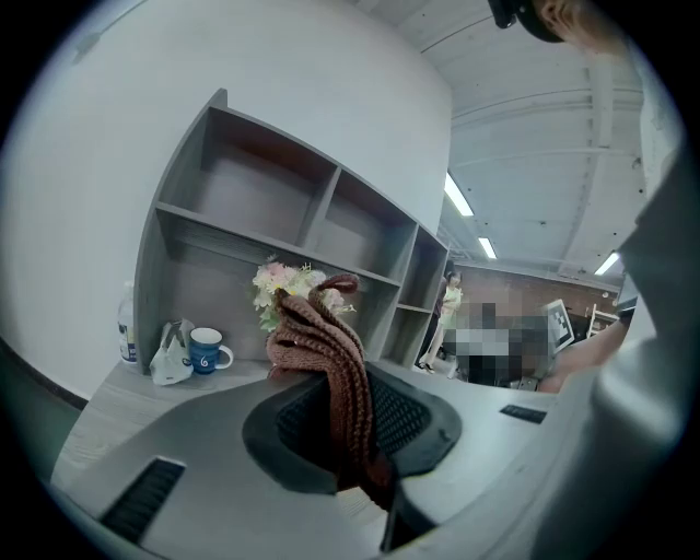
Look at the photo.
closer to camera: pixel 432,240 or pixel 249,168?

Pixel 249,168.

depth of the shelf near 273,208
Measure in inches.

About 15.5 inches.

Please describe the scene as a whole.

A wide-angle camera looks past a gripper holding a brown knitted item towards a grey shelving unit against a pale wall. A bottle, a white bag, a blue mug and pink and white flowers are arranged near the shelving. To the right, the room extends back beneath ceiling lights, with a person standing in the background and a pixelated area nearby.

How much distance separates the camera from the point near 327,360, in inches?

About 3.4 inches.

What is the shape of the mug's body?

The body of the mug is roughly cylindrical.

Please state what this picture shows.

The picture shows a gripper holding a brown knitted item above a desk, with a grey shelving unit and several objects behind it.

